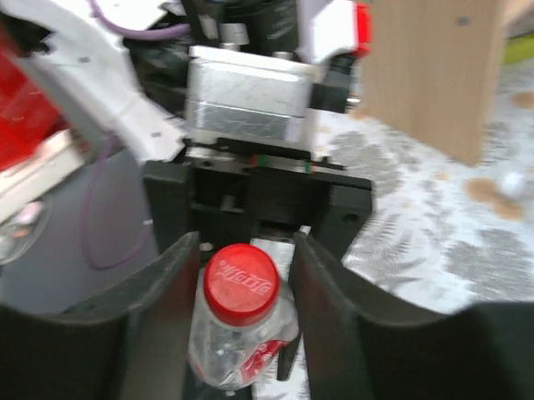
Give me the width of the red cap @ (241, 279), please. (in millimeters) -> I'd say 29 millimeters.
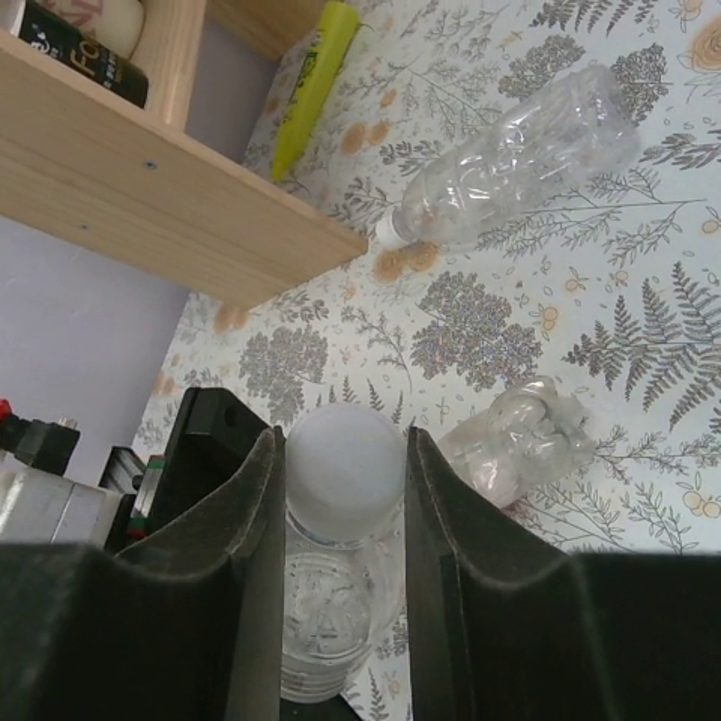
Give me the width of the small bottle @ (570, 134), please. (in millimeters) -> I'd say 67 millimeters.
